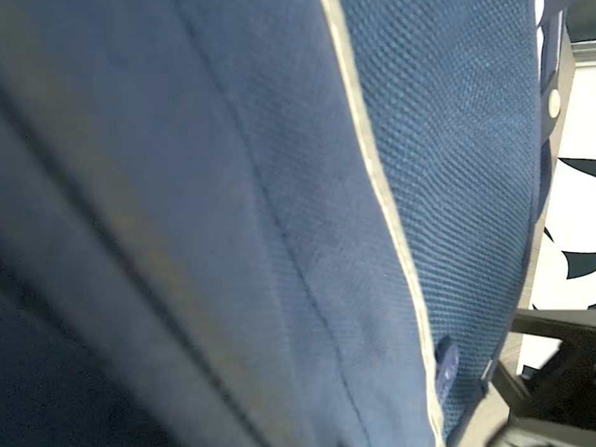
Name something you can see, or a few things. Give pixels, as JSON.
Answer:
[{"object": "navy fabric", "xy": [31, 221]}]

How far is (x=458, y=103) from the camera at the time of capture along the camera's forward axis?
0.100 meters

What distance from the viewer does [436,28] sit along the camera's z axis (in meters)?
0.086

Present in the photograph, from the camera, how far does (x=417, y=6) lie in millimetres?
79

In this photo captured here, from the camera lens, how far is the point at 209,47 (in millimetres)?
55

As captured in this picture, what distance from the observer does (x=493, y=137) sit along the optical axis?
4.65 inches

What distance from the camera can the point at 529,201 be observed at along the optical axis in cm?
15.1

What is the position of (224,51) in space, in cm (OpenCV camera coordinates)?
(-0.9, -2.0, 5.6)

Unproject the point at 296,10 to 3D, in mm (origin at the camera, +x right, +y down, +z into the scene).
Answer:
(0, -27, 60)

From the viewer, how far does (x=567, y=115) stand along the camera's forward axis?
2.271 feet

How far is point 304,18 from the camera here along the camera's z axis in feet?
0.199
